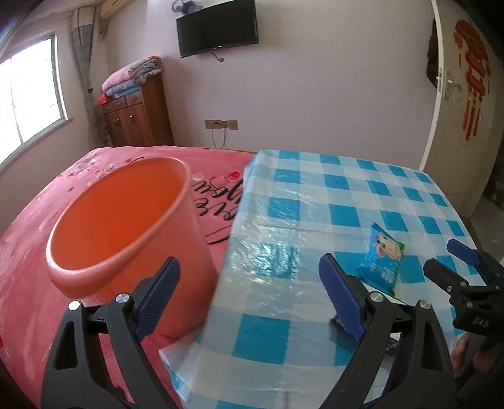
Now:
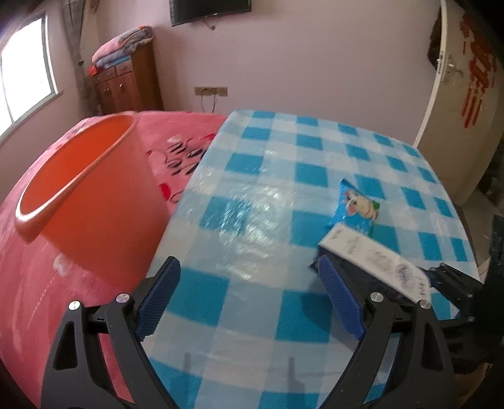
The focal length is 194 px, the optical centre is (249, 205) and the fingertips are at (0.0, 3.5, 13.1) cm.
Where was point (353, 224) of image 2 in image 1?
[383, 266]
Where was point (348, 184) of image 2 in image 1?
[377, 228]
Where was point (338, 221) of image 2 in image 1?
[370, 263]
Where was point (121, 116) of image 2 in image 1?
[161, 160]
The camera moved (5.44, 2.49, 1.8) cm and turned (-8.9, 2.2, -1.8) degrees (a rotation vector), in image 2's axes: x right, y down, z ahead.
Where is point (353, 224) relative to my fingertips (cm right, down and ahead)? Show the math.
Match in image 1: (383, 266)
Lens distortion: too large to triangulate
Depth ≈ 20.6 cm
Right of the camera ≈ 12.4 cm
Down from the camera ≈ 2.2 cm
Offset = (right, down, depth) - fingertips = (12.4, 2.2, 20.6) - (0.0, 3.5, 13.1) = (12.4, -1.3, 7.5) cm
Between the fingers? no
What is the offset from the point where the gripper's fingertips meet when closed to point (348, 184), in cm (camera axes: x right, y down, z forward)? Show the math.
Match in image 1: (377, 228)
Lens distortion: too large to triangulate
Depth ≈ 25.8 cm
Right of the camera ≈ 14.6 cm
Down from the camera ≈ -3.1 cm
Offset = (right, down, depth) - fingertips = (14.6, -3.1, 25.8) - (0.0, 3.5, 13.1) = (14.6, -6.6, 12.7) cm
Between the fingers? no
